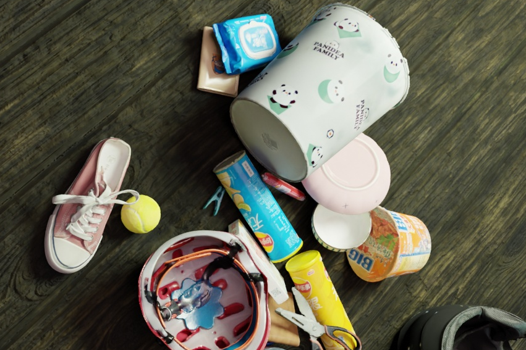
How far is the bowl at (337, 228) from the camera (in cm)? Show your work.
Edge pixels: (311, 226), (371, 226)
Physical span ≈ 11.9 cm
Span in pixels = 371 - 311 = 60 px
Focal length ≈ 570 px
Depth = focal length × physical span / span in pixels = 570 × 11.9 / 60 = 113.0 cm
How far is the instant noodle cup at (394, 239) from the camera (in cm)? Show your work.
Edge pixels: (346, 252), (430, 252)
Physical span ≈ 17.1 cm
Span in pixels = 430 - 346 = 84 px
Depth = focal length × physical span / span in pixels = 570 × 17.1 / 84 = 116.0 cm
